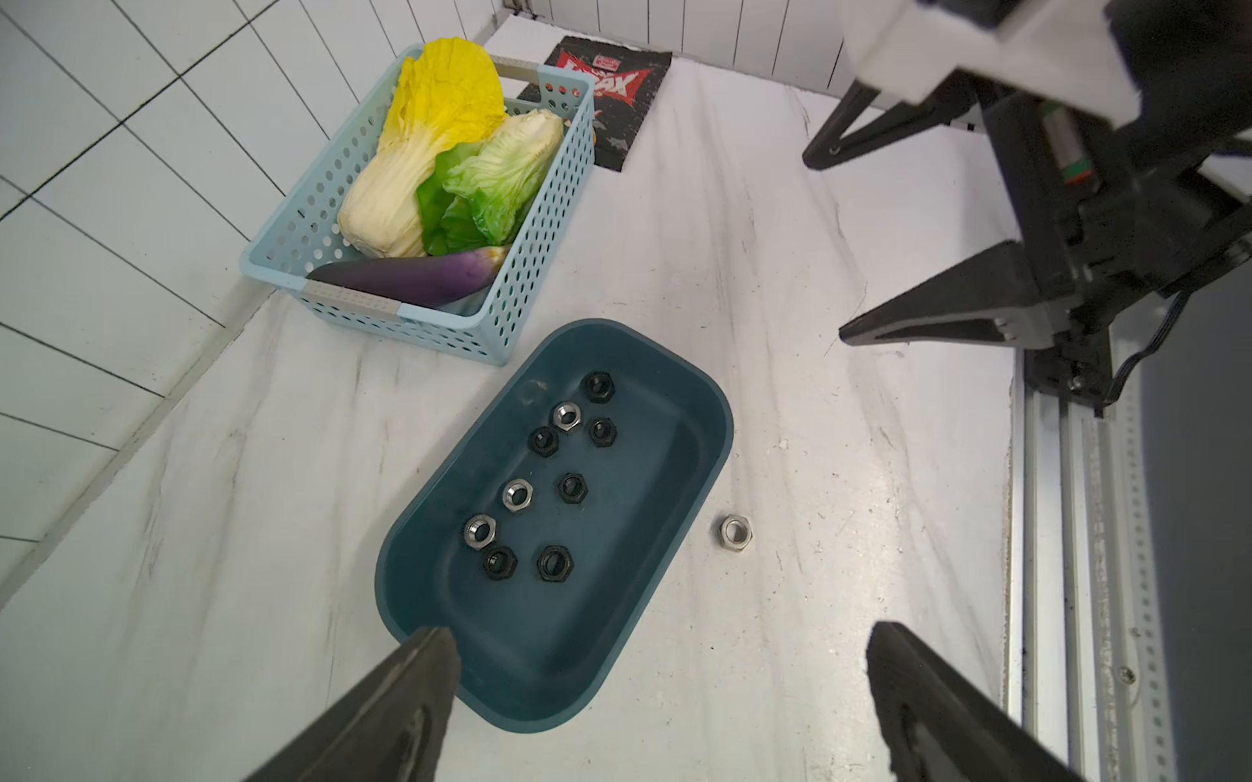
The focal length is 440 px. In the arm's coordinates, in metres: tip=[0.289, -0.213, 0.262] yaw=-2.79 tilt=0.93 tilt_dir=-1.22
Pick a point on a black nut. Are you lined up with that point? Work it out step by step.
Black nut: at (554, 563)
Where the gripper would land if lowered vertically: (640, 627)
Gap right in the picture ≈ -0.064 m
Gap up in the picture ≈ 0.041 m
Picture right, in the arm's axes = (cos(yaw), sin(yaw)) = (cos(-2.79), sin(-2.79)) = (-0.939, -0.344)
Picture up, in the arm's axes = (-sin(yaw), cos(yaw)) = (0.344, -0.939)
Move = gap right * picture right + gap up * picture up = -0.064 * (-0.939, -0.344) + 0.041 * (0.344, -0.939) = (0.074, -0.016) m
Target = tip + move = (0.289, -0.213) + (0.074, -0.016) = (0.363, -0.229) m
Distance to move = sqrt(0.074^2 + (-0.016)^2) = 0.076 m
Lined up (within 0.02 m)? 0.076 >= 0.02, so no
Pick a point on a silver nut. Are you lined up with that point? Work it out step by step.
Silver nut: at (515, 498)
Where the gripper would land if lowered vertically: (640, 627)
Gap right in the picture ≈ -0.098 m
Gap up in the picture ≈ 0.086 m
Picture right, in the arm's axes = (cos(yaw), sin(yaw)) = (cos(-2.79), sin(-2.79)) = (-0.939, -0.344)
Picture up, in the arm's axes = (-sin(yaw), cos(yaw)) = (0.344, -0.939)
Move = gap right * picture right + gap up * picture up = -0.098 * (-0.939, -0.344) + 0.086 * (0.344, -0.939) = (0.122, -0.047) m
Target = tip + move = (0.289, -0.213) + (0.122, -0.047) = (0.411, -0.260) m
Distance to move = sqrt(0.122^2 + (-0.047)^2) = 0.131 m
Lined up (within 0.02 m)? 0.131 >= 0.02, so no
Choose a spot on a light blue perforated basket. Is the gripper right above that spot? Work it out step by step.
Light blue perforated basket: at (471, 330)
Where the gripper would land if lowered vertically: (640, 627)
Gap right in the picture ≈ -0.128 m
Gap up in the picture ≈ 0.190 m
Picture right, in the arm's axes = (cos(yaw), sin(yaw)) = (cos(-2.79), sin(-2.79)) = (-0.939, -0.344)
Picture up, in the arm's axes = (-sin(yaw), cos(yaw)) = (0.344, -0.939)
Move = gap right * picture right + gap up * picture up = -0.128 * (-0.939, -0.344) + 0.190 * (0.344, -0.939) = (0.186, -0.134) m
Target = tip + move = (0.289, -0.213) + (0.186, -0.134) = (0.475, -0.347) m
Distance to move = sqrt(0.186^2 + (-0.134)^2) = 0.229 m
Lined up (within 0.02 m)? 0.229 >= 0.02, so no
